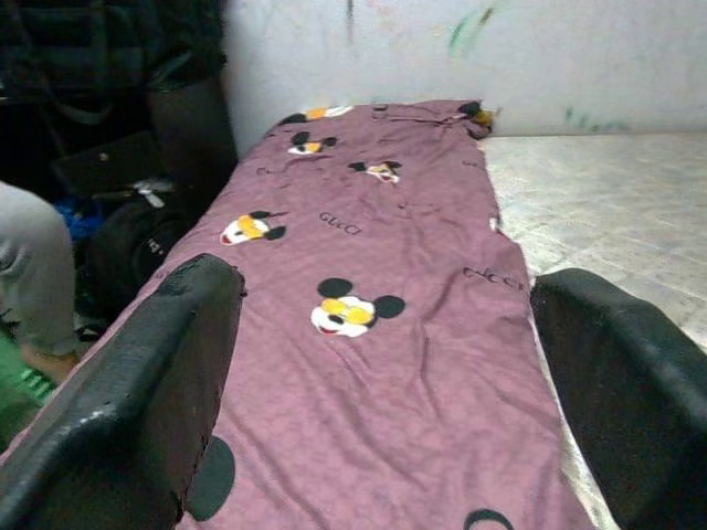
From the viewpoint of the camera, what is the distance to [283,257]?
793 millimetres

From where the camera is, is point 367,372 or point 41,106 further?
point 41,106

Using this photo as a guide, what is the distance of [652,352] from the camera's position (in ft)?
0.214

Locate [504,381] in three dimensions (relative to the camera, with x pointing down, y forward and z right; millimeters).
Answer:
(136, 509, 173)

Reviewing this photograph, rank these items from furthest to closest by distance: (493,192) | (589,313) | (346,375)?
1. (493,192)
2. (346,375)
3. (589,313)

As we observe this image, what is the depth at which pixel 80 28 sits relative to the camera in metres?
0.909

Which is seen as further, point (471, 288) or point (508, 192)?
point (508, 192)

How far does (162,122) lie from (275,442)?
0.854 meters

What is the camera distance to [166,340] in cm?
6.6

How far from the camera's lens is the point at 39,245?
0.864 m

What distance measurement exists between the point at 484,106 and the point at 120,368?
1327mm

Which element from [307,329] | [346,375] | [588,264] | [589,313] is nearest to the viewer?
[589,313]

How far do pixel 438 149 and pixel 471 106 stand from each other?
0.644ft

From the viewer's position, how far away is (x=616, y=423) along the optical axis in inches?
2.85

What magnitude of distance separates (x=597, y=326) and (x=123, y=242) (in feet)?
3.686

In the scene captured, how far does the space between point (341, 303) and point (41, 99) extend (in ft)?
2.834

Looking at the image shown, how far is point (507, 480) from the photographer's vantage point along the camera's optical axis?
0.414m

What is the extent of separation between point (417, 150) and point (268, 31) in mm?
536

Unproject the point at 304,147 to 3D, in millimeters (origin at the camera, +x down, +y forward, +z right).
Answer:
(-298, 1169, -124)

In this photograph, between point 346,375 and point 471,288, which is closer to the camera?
point 346,375

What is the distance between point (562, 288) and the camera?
9.0cm

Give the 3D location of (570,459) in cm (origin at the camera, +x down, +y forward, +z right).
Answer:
(20.1, 45.5, 22.2)

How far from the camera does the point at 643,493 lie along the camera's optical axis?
0.067 meters
